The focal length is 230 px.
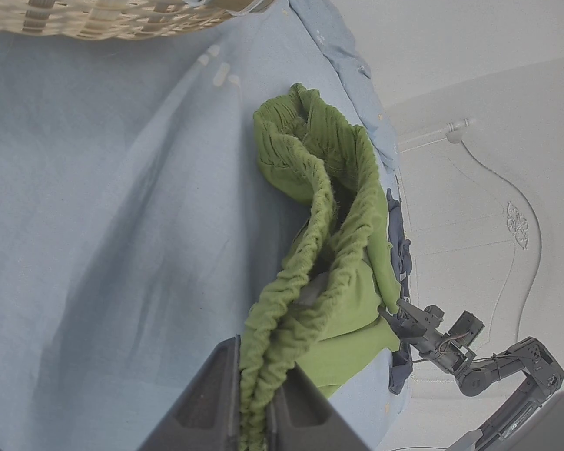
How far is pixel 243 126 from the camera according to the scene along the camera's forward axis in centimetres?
15.8

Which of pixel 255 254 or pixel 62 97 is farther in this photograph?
pixel 255 254

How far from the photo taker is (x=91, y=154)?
7.0cm

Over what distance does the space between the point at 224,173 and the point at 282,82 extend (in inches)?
6.86

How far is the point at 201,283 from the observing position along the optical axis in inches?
4.27

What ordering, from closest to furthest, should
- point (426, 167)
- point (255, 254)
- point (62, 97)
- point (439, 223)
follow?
point (62, 97) < point (255, 254) < point (439, 223) < point (426, 167)

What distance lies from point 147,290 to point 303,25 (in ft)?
2.099

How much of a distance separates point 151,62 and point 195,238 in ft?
0.345

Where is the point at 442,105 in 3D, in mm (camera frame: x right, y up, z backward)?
(1160, 828, -1322)

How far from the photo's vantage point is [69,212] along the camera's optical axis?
2.40 inches

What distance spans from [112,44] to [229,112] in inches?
3.44

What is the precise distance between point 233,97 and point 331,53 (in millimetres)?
545

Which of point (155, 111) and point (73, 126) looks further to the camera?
point (155, 111)

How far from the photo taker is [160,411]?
74 mm

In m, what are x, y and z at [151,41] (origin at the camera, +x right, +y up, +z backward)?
(-0.076, 0.114, -0.098)

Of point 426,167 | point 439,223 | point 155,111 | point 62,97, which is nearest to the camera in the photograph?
point 62,97

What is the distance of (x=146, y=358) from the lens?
0.076m

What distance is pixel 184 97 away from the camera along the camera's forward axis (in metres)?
0.114

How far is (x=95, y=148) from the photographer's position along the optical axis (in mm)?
71

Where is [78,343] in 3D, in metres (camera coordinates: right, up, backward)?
(-0.072, -0.044, -0.055)

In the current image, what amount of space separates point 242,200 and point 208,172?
0.030m

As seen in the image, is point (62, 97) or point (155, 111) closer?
point (62, 97)

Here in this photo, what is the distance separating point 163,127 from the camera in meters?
0.101
